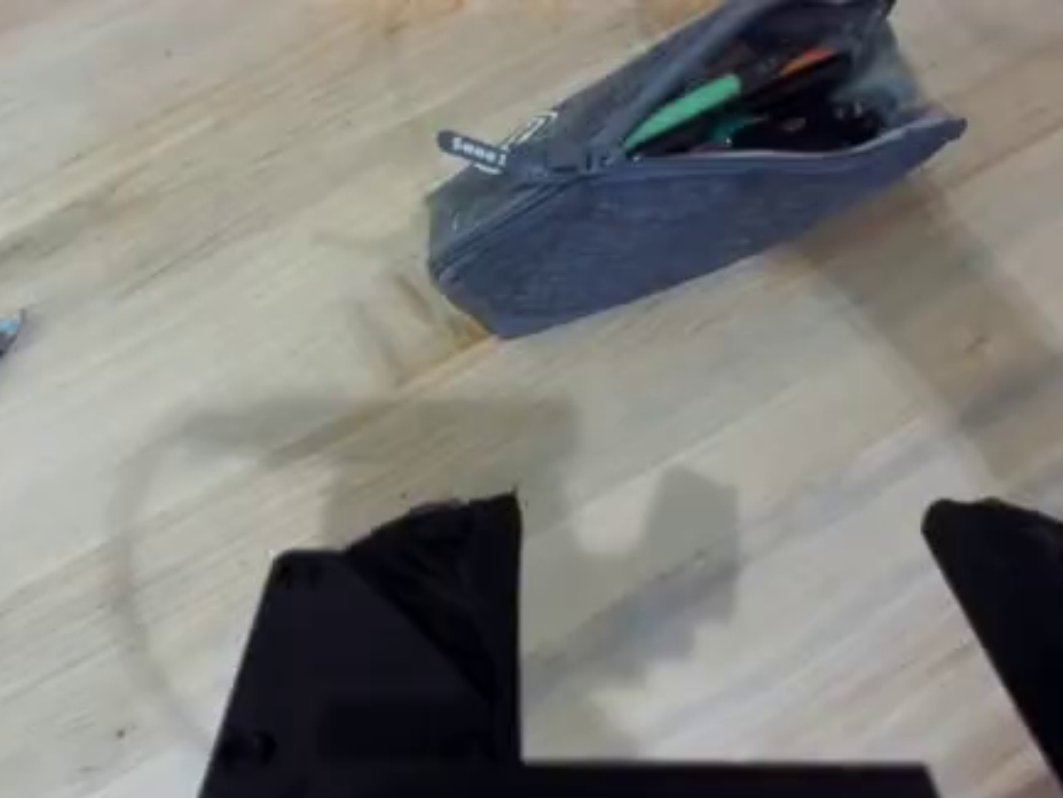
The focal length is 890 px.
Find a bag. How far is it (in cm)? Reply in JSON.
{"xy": [590, 217], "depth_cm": 35.1}
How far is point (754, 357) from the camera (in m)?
0.43
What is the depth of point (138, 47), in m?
0.40
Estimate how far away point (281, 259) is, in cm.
40.2
